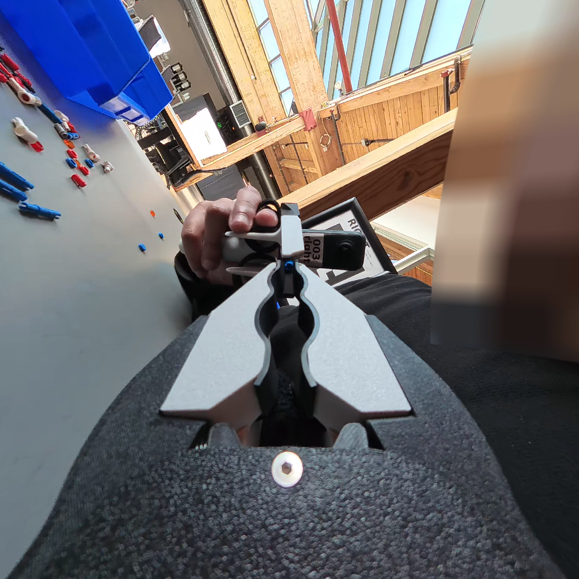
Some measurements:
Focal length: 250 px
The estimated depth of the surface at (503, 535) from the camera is 4.3 cm.
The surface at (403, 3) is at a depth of 372.3 cm.
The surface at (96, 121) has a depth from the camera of 33.7 cm.
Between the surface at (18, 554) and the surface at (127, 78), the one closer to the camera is the surface at (18, 554).
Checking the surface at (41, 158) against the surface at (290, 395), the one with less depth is the surface at (41, 158).
